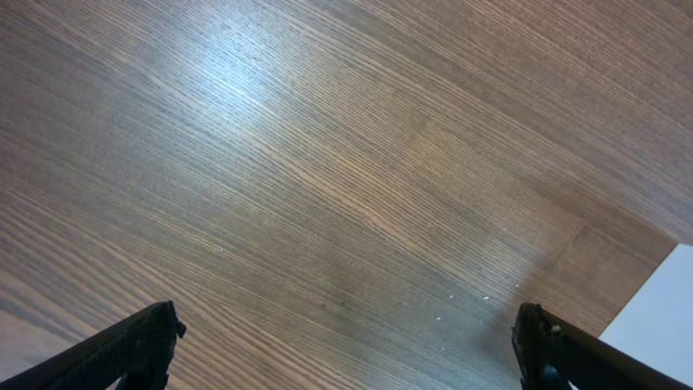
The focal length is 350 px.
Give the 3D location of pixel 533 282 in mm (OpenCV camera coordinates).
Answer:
(162, 75, 303)

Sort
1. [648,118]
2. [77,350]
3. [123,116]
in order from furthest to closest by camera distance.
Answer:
[648,118] → [123,116] → [77,350]

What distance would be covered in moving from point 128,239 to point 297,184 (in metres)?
0.143

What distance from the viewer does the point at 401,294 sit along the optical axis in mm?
298

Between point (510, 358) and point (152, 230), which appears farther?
point (510, 358)

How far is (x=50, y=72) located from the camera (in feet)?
0.863

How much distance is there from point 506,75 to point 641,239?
189mm

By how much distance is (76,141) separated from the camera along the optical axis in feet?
0.885

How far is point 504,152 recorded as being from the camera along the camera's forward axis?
0.948 ft

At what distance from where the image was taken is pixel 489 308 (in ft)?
0.997

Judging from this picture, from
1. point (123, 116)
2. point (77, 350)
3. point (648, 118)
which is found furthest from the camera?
point (648, 118)

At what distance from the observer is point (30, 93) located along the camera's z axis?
0.866ft

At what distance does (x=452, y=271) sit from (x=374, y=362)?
104 millimetres

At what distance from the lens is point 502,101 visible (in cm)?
28.4

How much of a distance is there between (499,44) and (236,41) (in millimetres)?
207

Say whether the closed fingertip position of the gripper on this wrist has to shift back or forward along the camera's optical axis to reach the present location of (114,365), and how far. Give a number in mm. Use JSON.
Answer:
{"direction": "back", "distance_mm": 24}

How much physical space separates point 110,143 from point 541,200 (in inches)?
13.87

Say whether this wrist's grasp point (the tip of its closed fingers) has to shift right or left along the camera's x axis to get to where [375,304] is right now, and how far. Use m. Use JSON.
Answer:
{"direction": "right", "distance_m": 0.025}

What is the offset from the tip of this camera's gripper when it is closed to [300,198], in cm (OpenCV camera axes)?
(-3.7, -3.1, 18.9)

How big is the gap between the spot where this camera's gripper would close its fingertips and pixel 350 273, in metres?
0.201

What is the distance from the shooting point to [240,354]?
297mm

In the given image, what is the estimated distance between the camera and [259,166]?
0.917ft

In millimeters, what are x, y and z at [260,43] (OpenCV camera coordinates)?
(-67, -117, 269)

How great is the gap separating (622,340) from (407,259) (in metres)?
0.213

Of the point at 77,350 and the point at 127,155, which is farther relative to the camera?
the point at 127,155

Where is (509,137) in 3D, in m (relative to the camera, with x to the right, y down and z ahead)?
(0.133, -0.048, 0.288)

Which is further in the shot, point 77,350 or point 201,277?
point 201,277
